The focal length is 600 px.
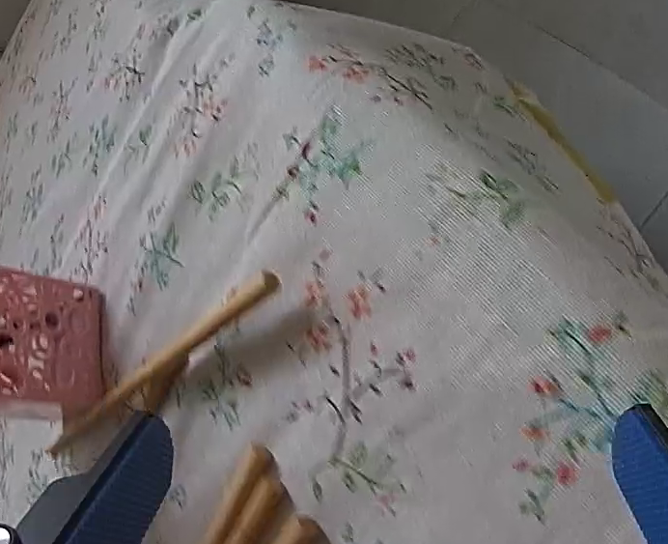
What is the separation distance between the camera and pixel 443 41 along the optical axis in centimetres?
32.2

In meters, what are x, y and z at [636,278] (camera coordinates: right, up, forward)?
(0.083, -0.002, 0.149)

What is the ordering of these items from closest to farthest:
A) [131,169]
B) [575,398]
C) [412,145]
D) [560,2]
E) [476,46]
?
[575,398] < [412,145] < [131,169] < [560,2] < [476,46]

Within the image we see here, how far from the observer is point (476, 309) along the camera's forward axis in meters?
0.16

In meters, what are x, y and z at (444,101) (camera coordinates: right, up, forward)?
(0.045, 0.070, 0.235)

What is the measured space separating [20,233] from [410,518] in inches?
15.24

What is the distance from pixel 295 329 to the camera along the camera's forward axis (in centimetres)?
20.4

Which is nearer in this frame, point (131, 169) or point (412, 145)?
point (412, 145)

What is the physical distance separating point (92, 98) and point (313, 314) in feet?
0.91

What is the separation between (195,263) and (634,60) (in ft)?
1.35

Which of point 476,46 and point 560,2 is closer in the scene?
point 560,2

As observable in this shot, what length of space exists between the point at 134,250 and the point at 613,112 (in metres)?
0.39

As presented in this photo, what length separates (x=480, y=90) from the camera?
0.29 meters

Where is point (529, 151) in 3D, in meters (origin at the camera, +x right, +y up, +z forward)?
(0.090, 0.056, 0.261)

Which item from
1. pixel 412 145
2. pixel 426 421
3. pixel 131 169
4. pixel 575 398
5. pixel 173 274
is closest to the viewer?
pixel 575 398

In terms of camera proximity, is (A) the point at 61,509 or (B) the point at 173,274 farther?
(B) the point at 173,274

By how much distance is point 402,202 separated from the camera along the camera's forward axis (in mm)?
183

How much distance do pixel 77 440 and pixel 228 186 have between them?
175 mm

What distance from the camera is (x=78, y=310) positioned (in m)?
0.30

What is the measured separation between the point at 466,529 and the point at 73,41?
0.46 metres

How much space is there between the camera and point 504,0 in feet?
1.77

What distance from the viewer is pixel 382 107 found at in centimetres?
19.8

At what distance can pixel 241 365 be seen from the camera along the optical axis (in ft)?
0.72
